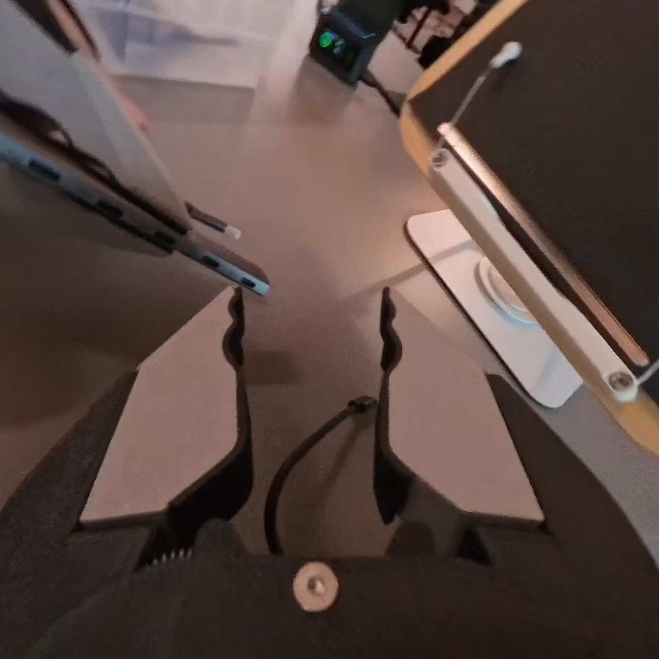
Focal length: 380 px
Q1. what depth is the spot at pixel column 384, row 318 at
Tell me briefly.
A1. Estimated at 5.1 inches.

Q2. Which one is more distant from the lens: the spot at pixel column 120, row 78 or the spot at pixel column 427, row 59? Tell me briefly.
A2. The spot at pixel column 427, row 59 is farther.

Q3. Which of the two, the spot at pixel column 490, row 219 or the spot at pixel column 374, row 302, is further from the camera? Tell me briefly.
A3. That's the spot at pixel column 374, row 302.

